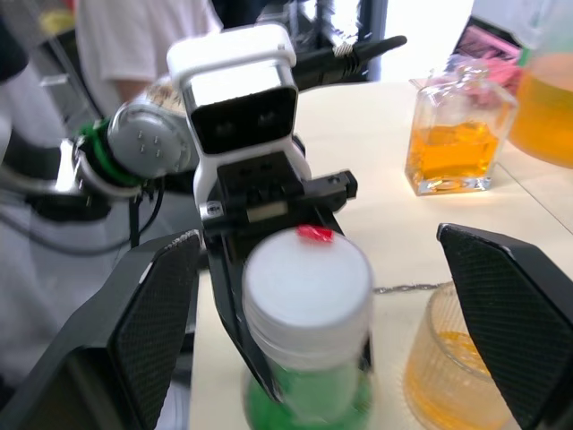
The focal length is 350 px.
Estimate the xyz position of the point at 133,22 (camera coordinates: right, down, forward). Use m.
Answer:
(-0.356, -0.440, 0.807)

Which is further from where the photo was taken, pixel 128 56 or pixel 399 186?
pixel 128 56

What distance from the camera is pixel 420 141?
15.69 inches

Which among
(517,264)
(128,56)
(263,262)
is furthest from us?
(128,56)

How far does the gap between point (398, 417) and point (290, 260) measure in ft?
0.697

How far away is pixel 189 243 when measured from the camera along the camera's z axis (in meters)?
0.097

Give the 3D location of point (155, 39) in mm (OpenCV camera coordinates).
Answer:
(-329, -430, 869)

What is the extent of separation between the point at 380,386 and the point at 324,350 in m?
0.206

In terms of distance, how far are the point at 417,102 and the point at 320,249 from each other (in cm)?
35.6

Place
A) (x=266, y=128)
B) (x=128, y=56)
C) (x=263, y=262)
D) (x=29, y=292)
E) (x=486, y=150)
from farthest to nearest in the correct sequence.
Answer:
(x=128, y=56) > (x=29, y=292) > (x=486, y=150) > (x=266, y=128) > (x=263, y=262)

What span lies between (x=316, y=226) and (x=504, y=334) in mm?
97

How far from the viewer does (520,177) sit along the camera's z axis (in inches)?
17.46

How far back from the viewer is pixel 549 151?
456 mm

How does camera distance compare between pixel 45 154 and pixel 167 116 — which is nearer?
pixel 167 116

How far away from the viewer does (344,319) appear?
8.6cm

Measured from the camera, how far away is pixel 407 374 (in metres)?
0.248

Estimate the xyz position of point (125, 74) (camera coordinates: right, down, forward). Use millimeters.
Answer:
(-387, -329, 835)

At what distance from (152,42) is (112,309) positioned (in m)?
0.951

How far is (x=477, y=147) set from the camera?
1.254ft

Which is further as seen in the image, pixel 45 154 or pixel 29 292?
pixel 29 292

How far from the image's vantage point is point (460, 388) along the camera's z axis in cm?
19.6

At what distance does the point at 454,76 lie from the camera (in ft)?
1.250

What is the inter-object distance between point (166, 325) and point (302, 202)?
9.2 cm
